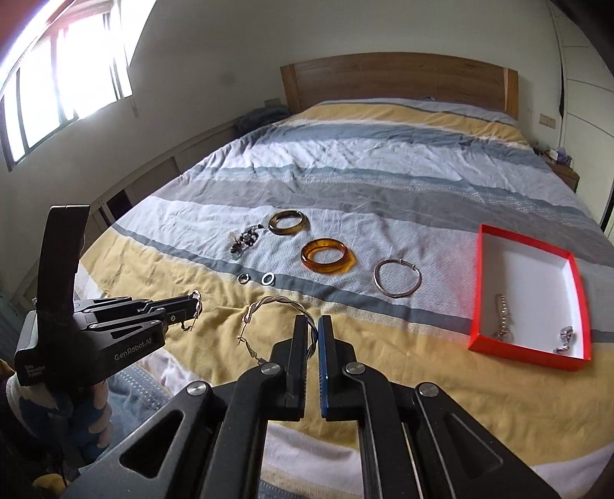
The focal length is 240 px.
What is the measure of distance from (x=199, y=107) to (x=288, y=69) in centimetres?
78.5

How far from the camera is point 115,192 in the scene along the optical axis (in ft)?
3.404

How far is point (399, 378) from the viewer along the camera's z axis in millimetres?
220

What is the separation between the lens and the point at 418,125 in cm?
100.6

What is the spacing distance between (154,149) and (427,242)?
1678 mm

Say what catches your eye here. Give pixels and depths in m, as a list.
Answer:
- red box (476, 307): 0.237 m

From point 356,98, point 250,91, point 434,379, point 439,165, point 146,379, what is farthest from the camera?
point 250,91

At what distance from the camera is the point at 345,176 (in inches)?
23.68

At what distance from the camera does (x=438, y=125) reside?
996mm

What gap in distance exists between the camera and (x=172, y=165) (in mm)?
1384

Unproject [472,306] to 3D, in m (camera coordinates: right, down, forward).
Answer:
(0.215, 0.060, 0.260)

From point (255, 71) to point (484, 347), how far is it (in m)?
2.366

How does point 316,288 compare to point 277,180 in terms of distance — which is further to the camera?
point 277,180

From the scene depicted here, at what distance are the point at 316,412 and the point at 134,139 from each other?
1686 mm

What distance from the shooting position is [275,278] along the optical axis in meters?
0.360

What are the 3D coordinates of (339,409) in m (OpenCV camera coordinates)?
(0.008, 0.044, 0.060)

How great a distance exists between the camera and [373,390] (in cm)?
6.1

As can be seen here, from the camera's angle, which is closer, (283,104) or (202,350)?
(202,350)
